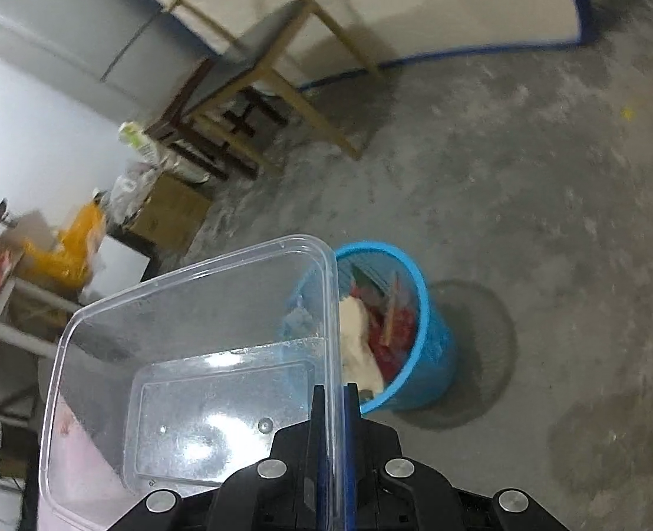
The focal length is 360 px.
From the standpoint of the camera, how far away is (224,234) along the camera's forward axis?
1303mm

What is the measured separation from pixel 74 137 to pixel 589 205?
92.33 inches

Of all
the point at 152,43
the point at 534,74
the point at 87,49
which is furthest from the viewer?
the point at 152,43

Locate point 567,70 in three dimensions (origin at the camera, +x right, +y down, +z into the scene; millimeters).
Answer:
(603, -527, 681)

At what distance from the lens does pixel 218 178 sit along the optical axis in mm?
1535

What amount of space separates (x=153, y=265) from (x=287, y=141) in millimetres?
915

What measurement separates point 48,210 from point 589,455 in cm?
245.2

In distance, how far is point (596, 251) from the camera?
1.645 feet

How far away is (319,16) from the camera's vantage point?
86.1 centimetres

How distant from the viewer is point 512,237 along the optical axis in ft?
2.037

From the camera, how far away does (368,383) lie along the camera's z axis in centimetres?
42.5

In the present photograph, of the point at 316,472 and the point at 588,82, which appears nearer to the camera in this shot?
the point at 316,472

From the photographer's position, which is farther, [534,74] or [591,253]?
[534,74]

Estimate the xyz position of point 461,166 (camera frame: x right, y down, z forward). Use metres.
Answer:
(0.304, -0.233, 0.767)

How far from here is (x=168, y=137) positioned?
48.74 inches

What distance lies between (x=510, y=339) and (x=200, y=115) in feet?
3.279

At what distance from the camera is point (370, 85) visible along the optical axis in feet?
3.757

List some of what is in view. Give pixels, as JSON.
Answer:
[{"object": "empty clear container", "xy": [189, 370]}]
